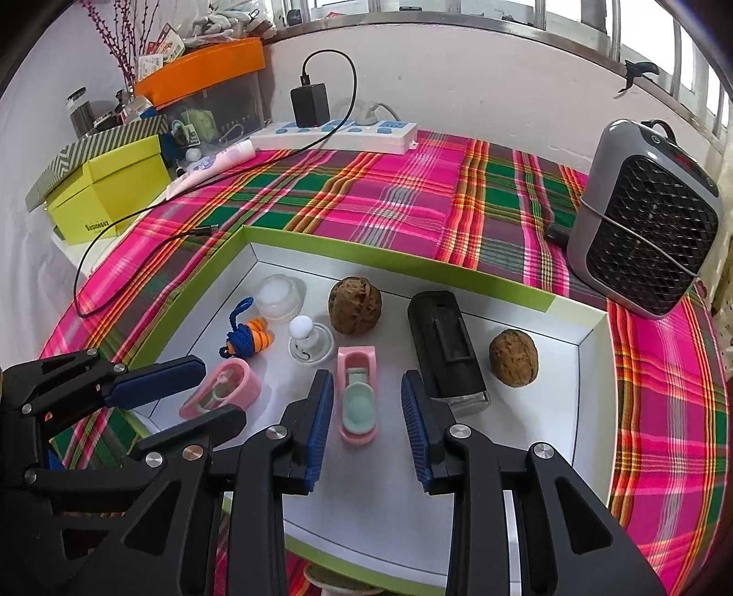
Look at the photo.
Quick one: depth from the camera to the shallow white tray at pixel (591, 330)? The z-distance from the camera to the shallow white tray at pixel (591, 330) is 125 mm.
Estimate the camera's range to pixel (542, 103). In this image, the depth of pixel (542, 103) is roughly 295 mm.
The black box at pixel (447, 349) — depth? The camera sees the black box at pixel (447, 349) at a depth of 125 mm.
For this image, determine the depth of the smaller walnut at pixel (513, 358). In this image, the depth of the smaller walnut at pixel (513, 358) is roughly 119 mm.
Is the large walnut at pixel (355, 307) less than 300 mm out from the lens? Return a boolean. true
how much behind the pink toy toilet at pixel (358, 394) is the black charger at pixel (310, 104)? Relative to the pink toy toilet at pixel (358, 394), the black charger at pixel (310, 104) is further back by 199 mm.
